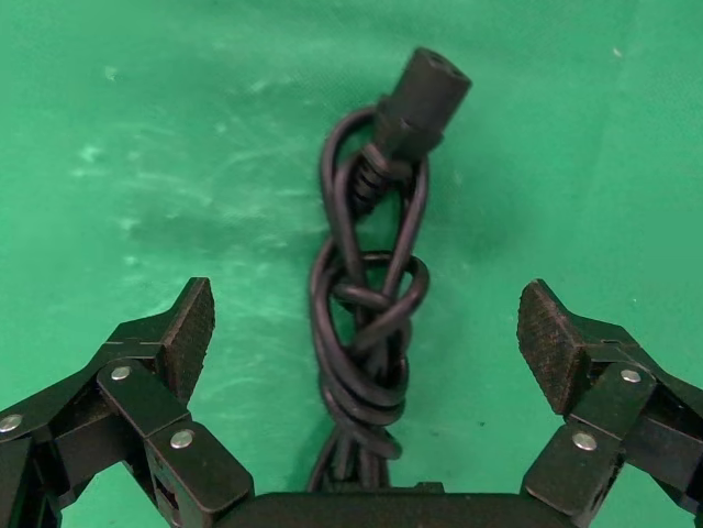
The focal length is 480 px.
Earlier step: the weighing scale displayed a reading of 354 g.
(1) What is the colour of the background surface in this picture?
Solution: The background surface is green.
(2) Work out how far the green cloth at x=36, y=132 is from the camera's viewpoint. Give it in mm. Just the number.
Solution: 208
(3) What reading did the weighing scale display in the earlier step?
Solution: 354 g
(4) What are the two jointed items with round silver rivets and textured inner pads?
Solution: Gripper fingers
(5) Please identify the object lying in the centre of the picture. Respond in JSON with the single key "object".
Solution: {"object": "power cord"}
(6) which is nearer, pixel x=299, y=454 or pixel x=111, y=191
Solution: pixel x=111, y=191
